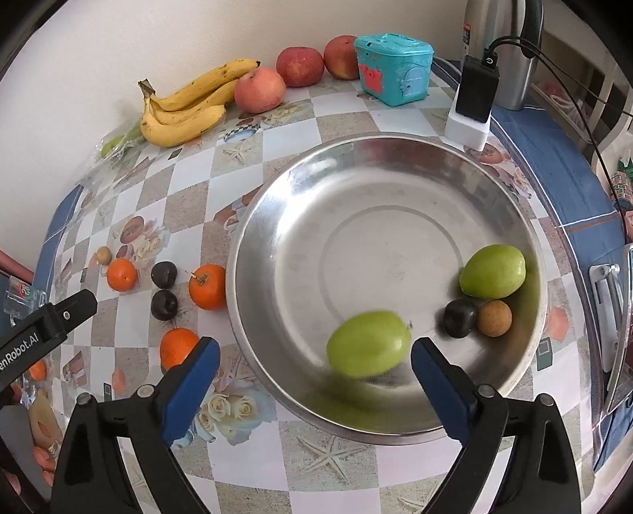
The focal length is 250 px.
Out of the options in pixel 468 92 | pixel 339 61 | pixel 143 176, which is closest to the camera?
pixel 468 92

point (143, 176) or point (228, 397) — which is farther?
point (143, 176)

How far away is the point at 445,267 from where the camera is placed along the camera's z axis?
0.172 metres

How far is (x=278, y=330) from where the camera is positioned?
0.168 metres

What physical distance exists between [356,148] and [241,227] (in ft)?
0.396

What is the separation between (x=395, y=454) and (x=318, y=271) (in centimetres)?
15.1

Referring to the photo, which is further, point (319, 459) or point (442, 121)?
point (442, 121)

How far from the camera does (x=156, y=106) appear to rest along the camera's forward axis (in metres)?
0.308

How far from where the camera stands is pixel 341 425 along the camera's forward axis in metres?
0.113

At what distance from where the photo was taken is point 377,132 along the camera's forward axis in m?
0.198

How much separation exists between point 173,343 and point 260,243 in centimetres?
10.3

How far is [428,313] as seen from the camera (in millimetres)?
161

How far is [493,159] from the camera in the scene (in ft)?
0.682

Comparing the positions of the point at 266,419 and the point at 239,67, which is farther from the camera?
the point at 239,67

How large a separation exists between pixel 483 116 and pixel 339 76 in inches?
8.88

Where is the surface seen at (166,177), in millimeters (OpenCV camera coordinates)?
(-207, -115, 286)

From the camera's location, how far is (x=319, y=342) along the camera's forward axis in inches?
6.57

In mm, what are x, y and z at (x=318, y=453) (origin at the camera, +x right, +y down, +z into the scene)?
(2, 137, 132)

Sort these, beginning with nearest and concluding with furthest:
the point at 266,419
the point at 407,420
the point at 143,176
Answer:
1. the point at 407,420
2. the point at 266,419
3. the point at 143,176

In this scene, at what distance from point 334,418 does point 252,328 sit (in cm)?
7.8

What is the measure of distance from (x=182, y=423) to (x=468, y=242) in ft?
0.713

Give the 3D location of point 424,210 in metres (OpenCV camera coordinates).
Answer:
(0.092, -0.040, 0.194)

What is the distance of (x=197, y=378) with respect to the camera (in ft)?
0.268
